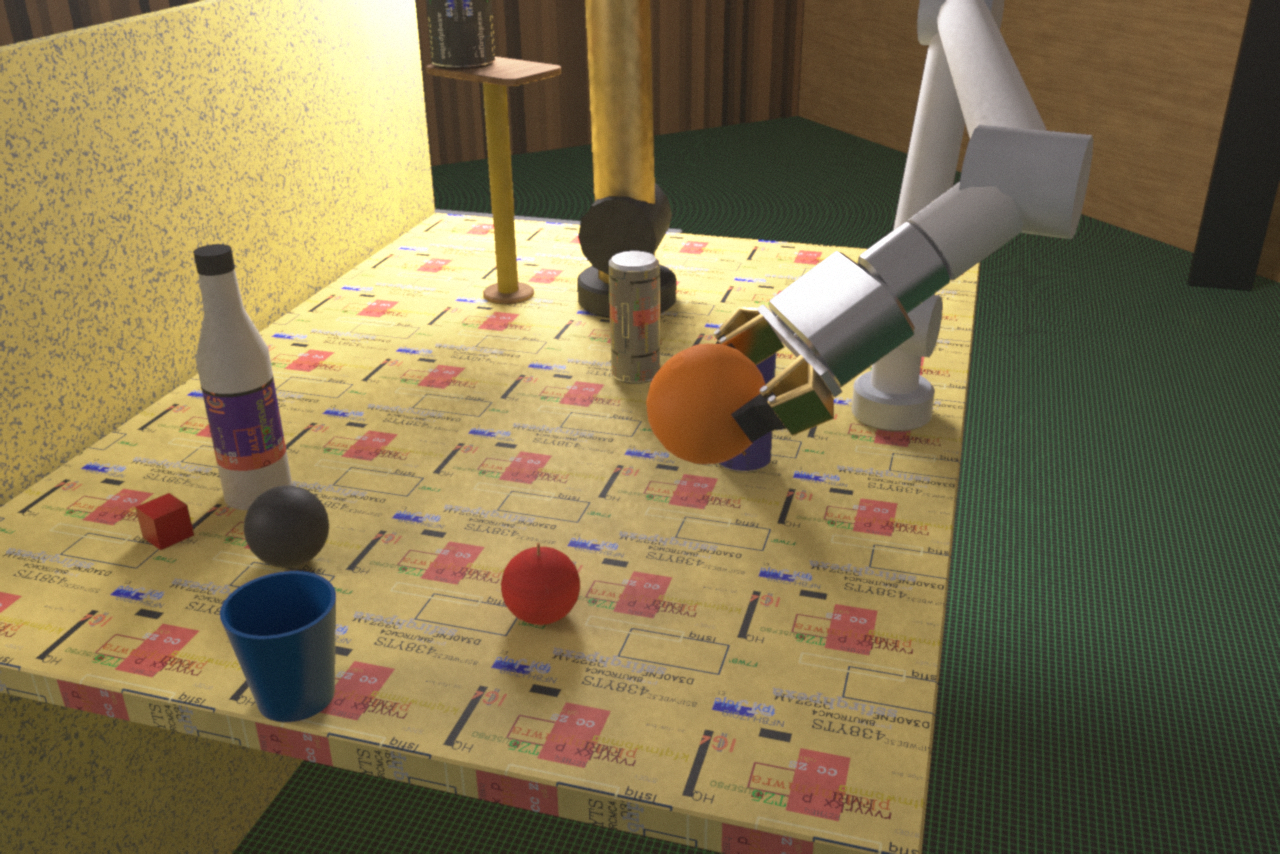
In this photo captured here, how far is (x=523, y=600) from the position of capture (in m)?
0.844

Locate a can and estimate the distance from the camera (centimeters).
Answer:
(634, 316), 120.2 centimeters

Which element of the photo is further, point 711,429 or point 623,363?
point 623,363

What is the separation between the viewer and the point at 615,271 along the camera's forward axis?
118.8 centimetres

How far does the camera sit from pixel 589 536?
0.980 meters

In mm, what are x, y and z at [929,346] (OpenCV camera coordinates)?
(278, -77, 1109)

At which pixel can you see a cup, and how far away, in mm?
(290,659), 749 mm

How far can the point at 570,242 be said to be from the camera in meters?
1.662

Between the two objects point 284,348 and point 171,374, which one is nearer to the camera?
point 171,374

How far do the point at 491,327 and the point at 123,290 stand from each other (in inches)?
16.14

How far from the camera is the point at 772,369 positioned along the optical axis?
103.1cm

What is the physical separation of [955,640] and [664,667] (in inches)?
44.80

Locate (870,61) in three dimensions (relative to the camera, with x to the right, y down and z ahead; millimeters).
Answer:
(915, -1450, 4578)

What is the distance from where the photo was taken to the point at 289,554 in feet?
2.991

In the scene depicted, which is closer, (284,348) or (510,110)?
(284,348)

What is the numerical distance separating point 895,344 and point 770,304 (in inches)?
3.67

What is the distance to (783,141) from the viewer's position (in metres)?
4.690

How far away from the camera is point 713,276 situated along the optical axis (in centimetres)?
153.3

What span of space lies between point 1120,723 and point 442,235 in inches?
47.88
